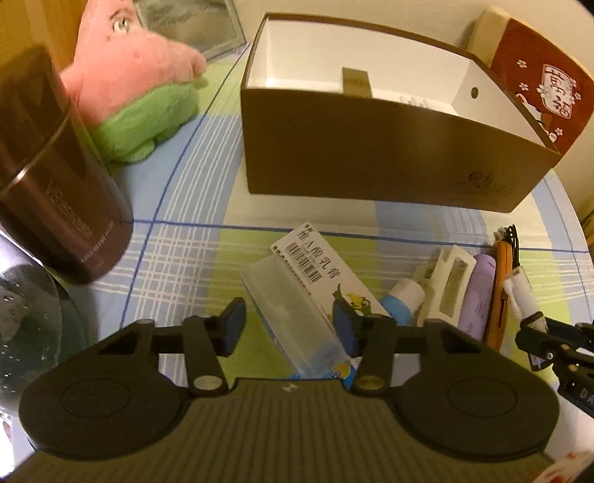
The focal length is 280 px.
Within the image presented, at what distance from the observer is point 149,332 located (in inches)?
3.18

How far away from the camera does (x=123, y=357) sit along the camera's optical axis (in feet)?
0.21

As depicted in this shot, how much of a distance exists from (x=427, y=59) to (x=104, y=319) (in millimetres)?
533

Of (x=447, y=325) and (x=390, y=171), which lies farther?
(x=390, y=171)

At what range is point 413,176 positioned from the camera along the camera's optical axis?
0.24m

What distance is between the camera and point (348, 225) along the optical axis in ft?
0.84

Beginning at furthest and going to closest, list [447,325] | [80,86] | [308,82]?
[308,82] → [80,86] → [447,325]

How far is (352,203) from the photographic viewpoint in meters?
0.27

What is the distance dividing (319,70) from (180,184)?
27.6cm

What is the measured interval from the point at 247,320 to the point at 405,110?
7.79 inches

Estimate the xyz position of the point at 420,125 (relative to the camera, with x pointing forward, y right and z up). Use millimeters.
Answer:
(183, 101, 86)

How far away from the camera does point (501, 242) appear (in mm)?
228

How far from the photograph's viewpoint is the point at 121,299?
0.672 feet

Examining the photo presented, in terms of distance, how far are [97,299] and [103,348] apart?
0.583 feet

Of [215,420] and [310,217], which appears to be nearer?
[215,420]

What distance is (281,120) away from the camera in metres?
0.19

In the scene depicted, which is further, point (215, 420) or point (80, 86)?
point (80, 86)

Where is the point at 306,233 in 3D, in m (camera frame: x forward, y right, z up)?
(0.215, 0.013, 0.003)

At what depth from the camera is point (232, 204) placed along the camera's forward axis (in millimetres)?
261

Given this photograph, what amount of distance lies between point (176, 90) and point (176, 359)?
0.854 feet

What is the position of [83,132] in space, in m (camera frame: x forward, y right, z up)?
(0.154, -0.154, 0.078)

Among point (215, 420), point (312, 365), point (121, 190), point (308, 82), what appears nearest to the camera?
point (215, 420)

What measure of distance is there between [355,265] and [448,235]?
116mm
